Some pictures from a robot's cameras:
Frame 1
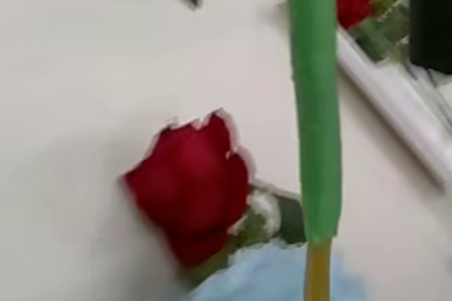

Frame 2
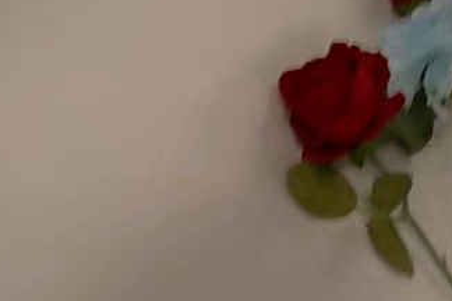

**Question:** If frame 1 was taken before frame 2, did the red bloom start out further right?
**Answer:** no

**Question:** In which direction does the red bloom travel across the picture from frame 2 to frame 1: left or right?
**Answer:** left

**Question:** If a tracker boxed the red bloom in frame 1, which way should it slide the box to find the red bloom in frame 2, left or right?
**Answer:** right

